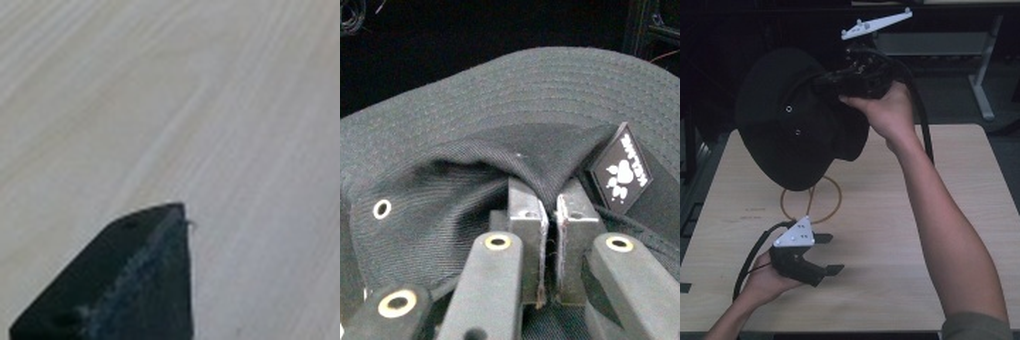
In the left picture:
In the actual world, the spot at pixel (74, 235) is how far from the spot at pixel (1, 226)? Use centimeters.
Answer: 2.3
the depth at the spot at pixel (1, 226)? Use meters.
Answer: 0.223
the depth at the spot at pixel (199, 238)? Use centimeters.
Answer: 20.7
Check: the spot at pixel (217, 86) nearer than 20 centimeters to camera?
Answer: no
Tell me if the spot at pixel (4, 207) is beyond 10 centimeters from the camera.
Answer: yes
